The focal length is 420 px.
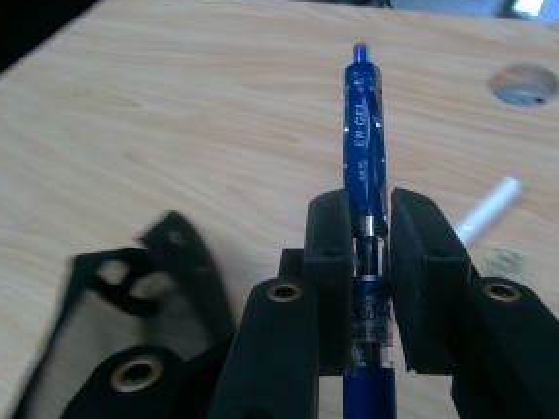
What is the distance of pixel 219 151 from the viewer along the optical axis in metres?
0.345

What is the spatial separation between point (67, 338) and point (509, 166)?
0.854 ft

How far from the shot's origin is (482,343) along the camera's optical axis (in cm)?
6.1

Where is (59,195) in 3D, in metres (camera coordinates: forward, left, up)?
(0.366, 0.178, 0.011)

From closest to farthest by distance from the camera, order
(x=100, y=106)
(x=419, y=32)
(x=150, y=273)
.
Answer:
1. (x=150, y=273)
2. (x=419, y=32)
3. (x=100, y=106)

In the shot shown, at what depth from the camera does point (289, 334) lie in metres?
0.063

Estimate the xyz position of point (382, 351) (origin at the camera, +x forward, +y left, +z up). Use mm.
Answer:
(86, -22, -30)

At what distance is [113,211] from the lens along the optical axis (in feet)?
1.099

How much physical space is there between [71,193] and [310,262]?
33.5cm

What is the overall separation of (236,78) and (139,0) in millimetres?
272

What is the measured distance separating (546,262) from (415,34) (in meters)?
0.244

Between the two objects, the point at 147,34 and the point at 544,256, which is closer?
the point at 544,256

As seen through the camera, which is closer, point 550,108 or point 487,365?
point 487,365

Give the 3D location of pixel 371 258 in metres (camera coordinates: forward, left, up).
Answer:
(0.094, -0.021, -0.011)

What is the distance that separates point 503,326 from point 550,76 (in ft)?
1.035

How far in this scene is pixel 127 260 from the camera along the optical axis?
0.779 ft

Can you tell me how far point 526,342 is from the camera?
56 mm

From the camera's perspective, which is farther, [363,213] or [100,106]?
[100,106]

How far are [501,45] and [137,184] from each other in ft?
1.039

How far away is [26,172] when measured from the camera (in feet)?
1.311

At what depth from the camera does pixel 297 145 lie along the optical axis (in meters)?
0.325

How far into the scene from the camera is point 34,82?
0.506m

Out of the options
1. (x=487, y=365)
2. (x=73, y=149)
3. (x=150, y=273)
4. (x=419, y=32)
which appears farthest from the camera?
(x=73, y=149)
